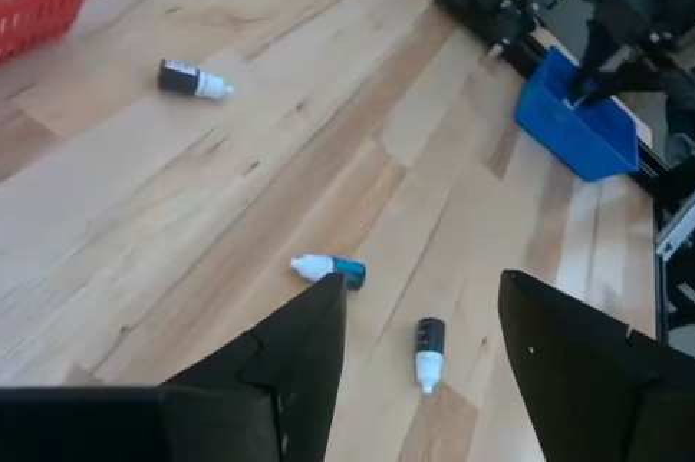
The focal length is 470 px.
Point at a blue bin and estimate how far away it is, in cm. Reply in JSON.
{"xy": [586, 134], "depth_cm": 52.0}
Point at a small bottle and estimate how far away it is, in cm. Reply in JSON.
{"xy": [430, 340], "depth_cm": 31.3}
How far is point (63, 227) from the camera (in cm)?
24.1
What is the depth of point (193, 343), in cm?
24.8
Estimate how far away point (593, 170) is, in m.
0.550
